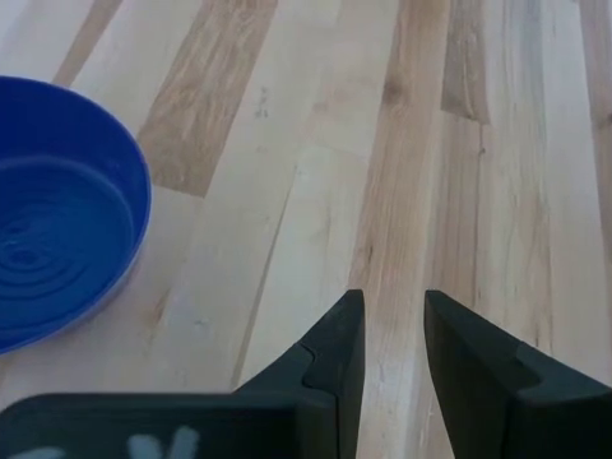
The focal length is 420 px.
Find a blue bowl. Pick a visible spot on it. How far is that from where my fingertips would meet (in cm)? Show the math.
Where the fingertips would meet: pixel (394, 302), depth ≈ 10.9 cm
Blue bowl: pixel (49, 189), depth ≈ 20.2 cm
Forward = object depth - fingertip depth = 20.2 - 10.9 = 9.3 cm
Right of the fingertips ≈ -16.1 cm
Down from the fingertips ≈ -4.0 cm
Total distance = sqrt(forward^2 + right^2 + down^2) = sqrt(9.3^2 + (-16.1)^2 + (-4.0)^2) = 19.0 cm
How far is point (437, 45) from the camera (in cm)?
31.6
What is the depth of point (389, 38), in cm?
30.5
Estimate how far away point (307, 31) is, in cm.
28.8
